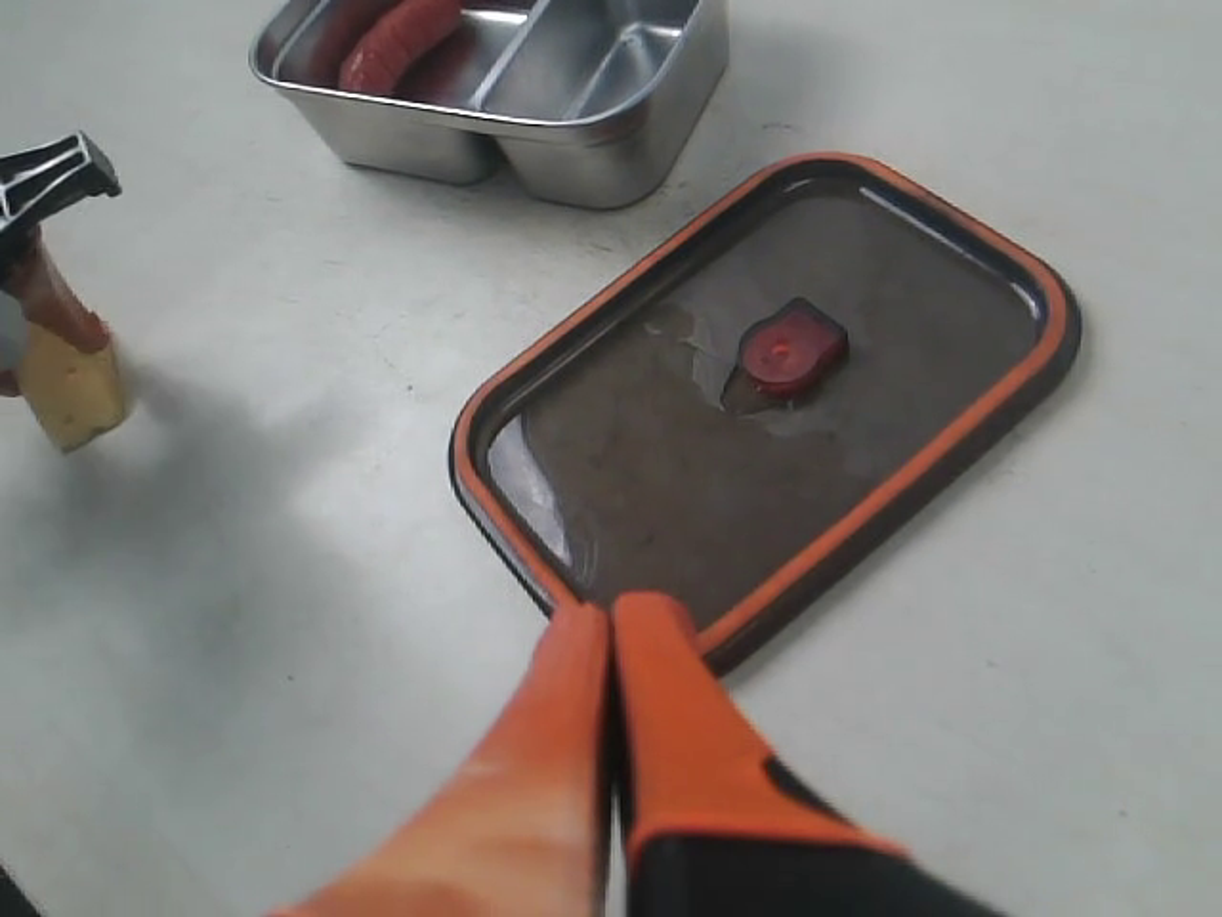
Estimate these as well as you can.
I need the length of the dark lid at (x=728, y=428). (Unit: millimeters)

Approx. 216 mm.

Find the depth of the dark lid at (x=728, y=428). (Unit: millimeters)

Approx. 355 mm.

